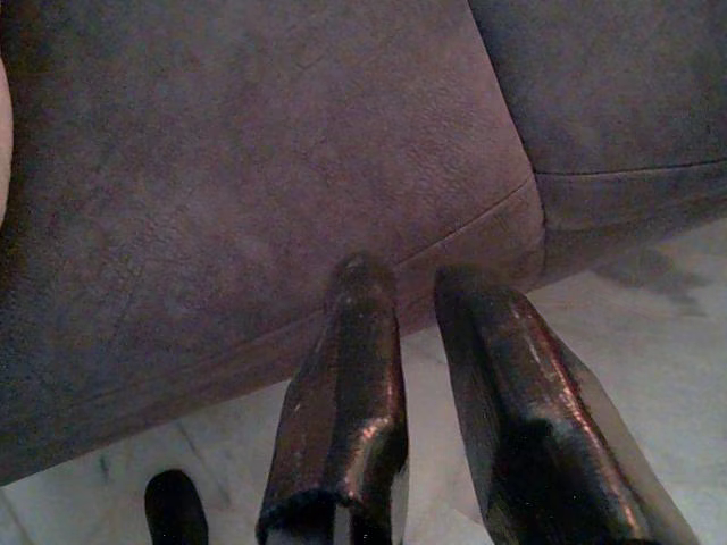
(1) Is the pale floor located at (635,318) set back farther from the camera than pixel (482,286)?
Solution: Yes.
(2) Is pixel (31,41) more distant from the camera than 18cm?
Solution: Yes.
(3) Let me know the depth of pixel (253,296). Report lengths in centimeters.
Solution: 26.3cm.
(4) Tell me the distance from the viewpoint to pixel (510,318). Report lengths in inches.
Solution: 2.7in.
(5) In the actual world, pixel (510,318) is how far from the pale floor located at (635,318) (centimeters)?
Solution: 73.6cm.
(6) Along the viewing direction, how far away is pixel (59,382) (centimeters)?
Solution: 25.5cm.
